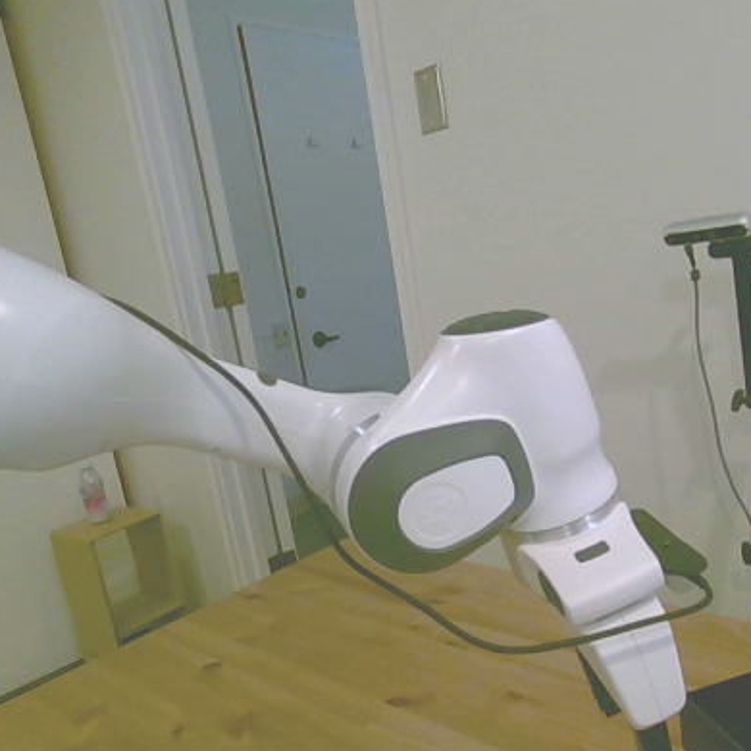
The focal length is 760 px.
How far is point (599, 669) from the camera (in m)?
0.50
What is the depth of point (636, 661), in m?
0.44
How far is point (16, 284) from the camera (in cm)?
34.4
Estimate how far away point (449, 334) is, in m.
0.46
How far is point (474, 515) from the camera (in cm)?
43.1
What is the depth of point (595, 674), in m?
0.61
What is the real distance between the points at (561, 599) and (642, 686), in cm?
7.0
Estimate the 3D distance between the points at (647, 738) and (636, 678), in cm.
9.3
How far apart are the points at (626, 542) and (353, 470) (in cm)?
17.2
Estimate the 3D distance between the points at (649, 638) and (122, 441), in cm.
32.3
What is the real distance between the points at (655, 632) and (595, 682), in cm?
18.1
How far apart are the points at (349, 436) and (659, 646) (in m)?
0.22
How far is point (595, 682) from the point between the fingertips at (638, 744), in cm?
5.5
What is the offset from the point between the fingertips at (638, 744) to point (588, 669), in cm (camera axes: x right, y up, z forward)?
-3.5, 5.2, 2.0
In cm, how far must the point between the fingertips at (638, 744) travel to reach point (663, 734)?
7.6
